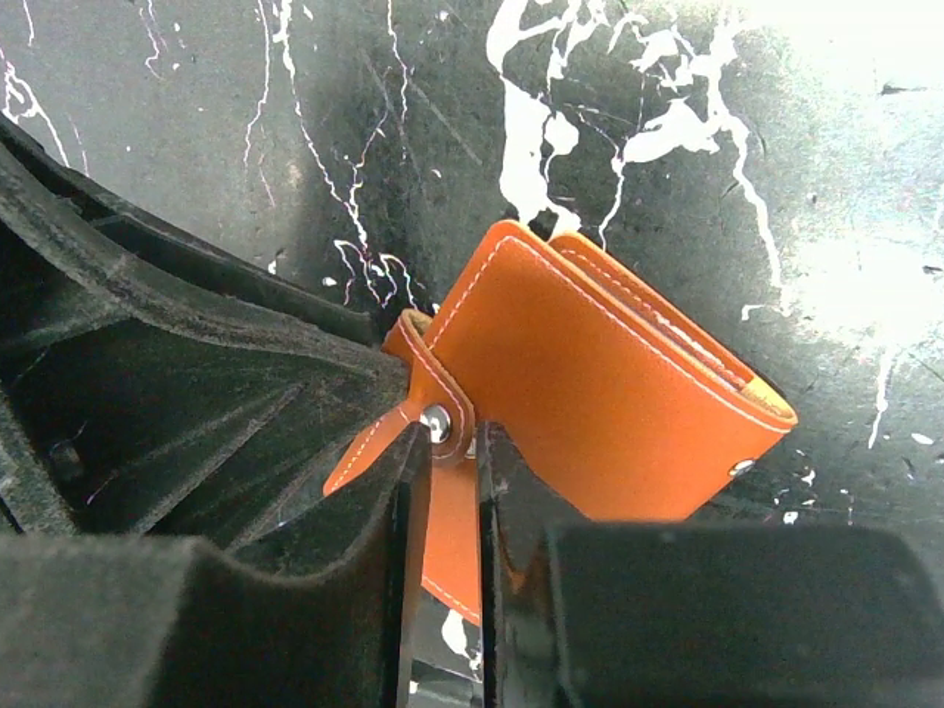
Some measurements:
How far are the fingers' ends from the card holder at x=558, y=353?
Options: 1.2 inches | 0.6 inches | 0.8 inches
1.2 inches

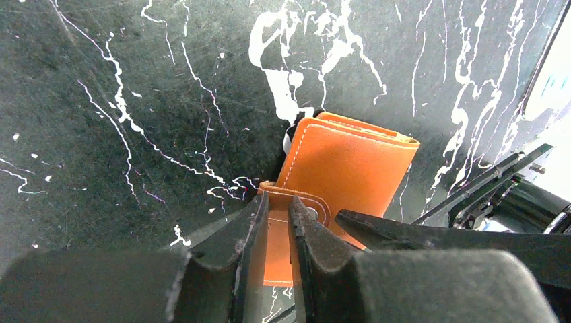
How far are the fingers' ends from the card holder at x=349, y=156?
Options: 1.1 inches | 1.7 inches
1.7 inches

